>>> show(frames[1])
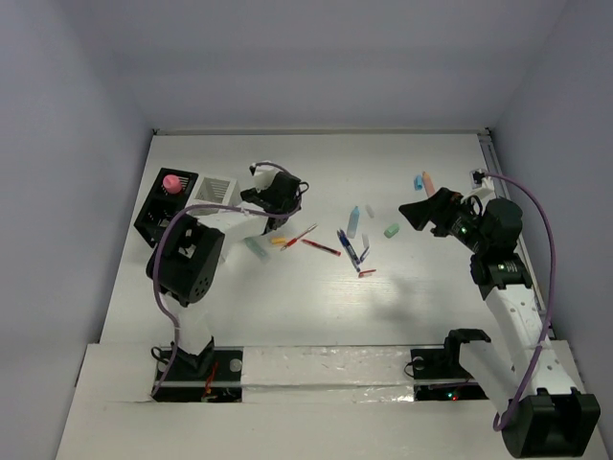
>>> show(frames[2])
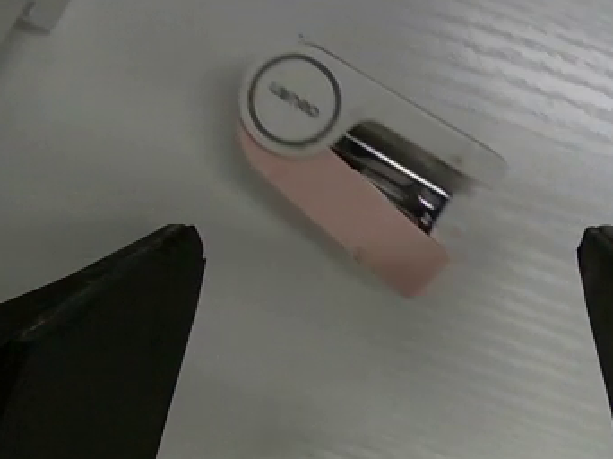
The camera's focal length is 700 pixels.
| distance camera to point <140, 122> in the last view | 186 mm |
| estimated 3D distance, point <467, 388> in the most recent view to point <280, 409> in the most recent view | 50 mm |
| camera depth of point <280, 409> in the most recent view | 192 mm |
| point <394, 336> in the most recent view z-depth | 188 mm |
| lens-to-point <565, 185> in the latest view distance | 180 mm |
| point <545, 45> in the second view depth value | 177 mm |
